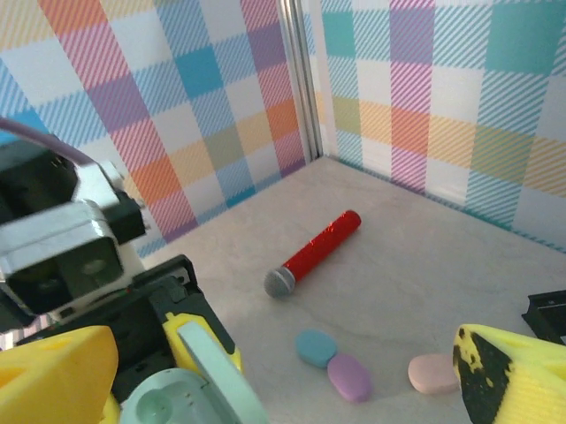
Operator: Give me the direct distance from the spot at 326,193 to the case at 178,402.
1. 27 inches
2. 15 inches
Robot: 1. 27 inches
Operator: What's the z-distance of the spot at 319,87 from the camera?
1. 33 inches
2. 103 inches
3. 19 inches
4. 59 inches
Robot: 1. 33 inches
Operator: Find the depth of the case at 178,402.
1. 10 inches
2. 6 inches
3. 17 inches
Robot: 2. 6 inches
